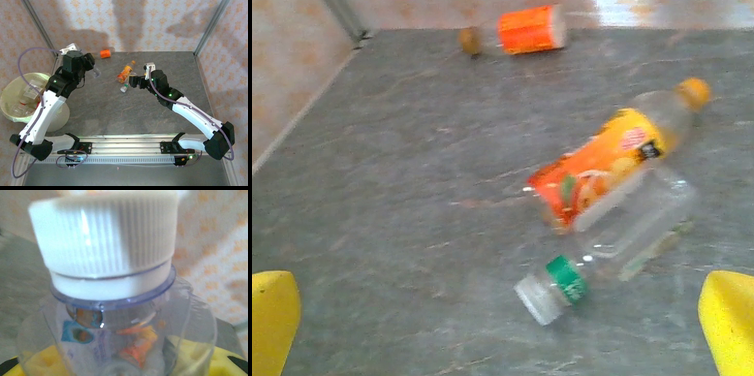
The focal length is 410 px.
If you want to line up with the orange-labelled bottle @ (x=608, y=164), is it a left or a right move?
right
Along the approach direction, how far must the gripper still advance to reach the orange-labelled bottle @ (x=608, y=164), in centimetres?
24.5
